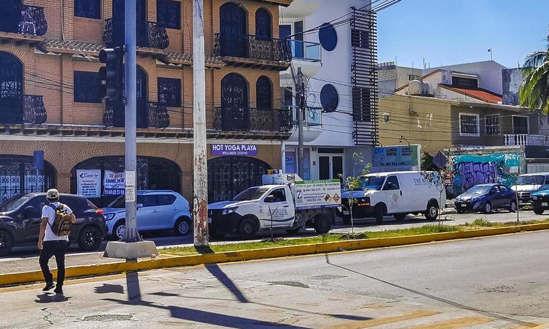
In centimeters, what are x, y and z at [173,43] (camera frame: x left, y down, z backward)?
(445, -529, -3769)

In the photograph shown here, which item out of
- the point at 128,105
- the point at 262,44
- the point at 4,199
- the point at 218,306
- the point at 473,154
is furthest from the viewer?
the point at 473,154

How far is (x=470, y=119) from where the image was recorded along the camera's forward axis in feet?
189

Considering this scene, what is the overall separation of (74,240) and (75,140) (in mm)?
11375

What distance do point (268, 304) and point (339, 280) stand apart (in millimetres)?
2898

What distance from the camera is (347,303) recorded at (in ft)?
42.0

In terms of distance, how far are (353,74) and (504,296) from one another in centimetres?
3552

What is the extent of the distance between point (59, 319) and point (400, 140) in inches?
1693

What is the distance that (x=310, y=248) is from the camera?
21056mm

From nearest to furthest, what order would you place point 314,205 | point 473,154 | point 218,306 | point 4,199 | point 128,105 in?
point 218,306
point 128,105
point 314,205
point 4,199
point 473,154

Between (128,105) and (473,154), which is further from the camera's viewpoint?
(473,154)

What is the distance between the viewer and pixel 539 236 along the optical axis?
24.9 metres

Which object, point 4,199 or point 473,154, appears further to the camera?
point 473,154

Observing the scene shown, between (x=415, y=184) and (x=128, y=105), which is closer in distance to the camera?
(x=128, y=105)

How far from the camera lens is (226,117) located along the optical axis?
129 feet

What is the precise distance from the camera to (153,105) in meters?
36.2

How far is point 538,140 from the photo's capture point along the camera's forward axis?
61.2m

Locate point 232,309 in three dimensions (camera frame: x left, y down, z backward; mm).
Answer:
(598, 2060, -12307)

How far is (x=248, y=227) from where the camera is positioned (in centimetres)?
2635

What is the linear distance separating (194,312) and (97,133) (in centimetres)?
2321

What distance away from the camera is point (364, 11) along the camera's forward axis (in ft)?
159

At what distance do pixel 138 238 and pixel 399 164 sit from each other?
30605 millimetres

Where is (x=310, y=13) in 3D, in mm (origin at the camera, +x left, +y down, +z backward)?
(-1914, -8134, -45974)
